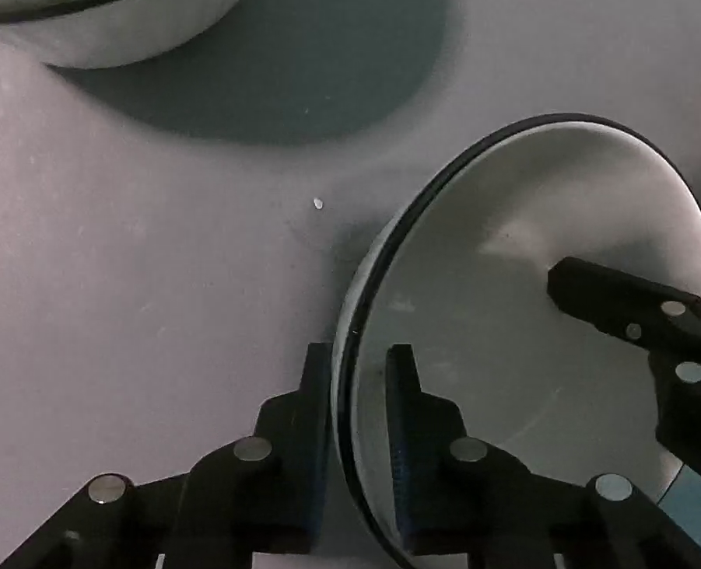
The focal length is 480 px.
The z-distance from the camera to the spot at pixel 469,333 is 0.138 metres.
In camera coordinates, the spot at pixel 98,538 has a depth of 0.059 metres.
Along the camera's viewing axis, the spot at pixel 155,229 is 0.123 metres out.
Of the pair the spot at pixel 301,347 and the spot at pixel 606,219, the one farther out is the spot at pixel 301,347.
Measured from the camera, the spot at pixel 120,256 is 0.121 metres away.
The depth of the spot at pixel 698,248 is 0.103 metres.
